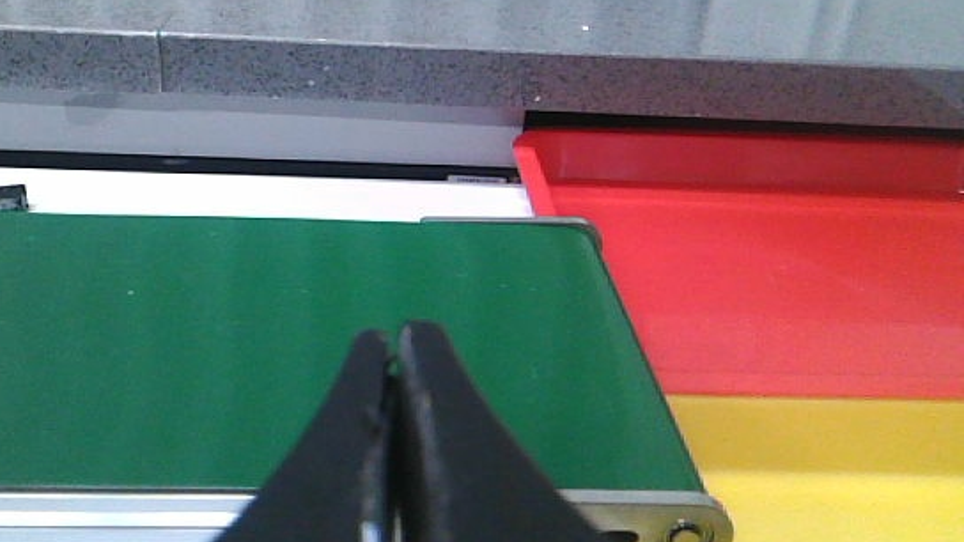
Query: Looking at the gripper, is the red tray seen at (780, 264) off to its left or its right? Use a full sentence.
Result: For alignment with the red tray seen at (780, 264), the direction of travel is right.
Query: How far is the fingertip position from the yellow tray seen at (840, 491)? Use a full sentence.
Result: The separation between the fingertips and the yellow tray seen at (840, 491) measures 11.7 inches.
Query: Along the approach axis only, how far from the fingertips to the red tray seen at (780, 264)? Use a full sentence.
Result: The red tray seen at (780, 264) lies ahead of the gripper tips, along the gripper axis, by 13.4 inches.
